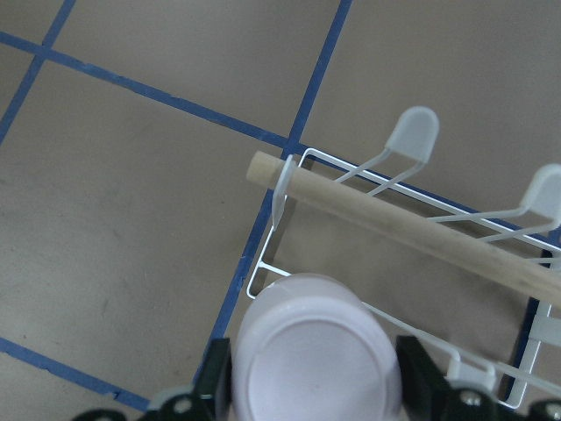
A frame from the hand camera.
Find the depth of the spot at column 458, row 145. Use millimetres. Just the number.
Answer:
353
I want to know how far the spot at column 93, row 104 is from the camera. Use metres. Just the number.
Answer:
0.354
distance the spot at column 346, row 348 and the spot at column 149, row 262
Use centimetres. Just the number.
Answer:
23.0
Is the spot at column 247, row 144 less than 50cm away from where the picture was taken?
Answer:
yep
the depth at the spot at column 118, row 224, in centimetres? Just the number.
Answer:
33.9
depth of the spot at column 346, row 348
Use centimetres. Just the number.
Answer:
14.7
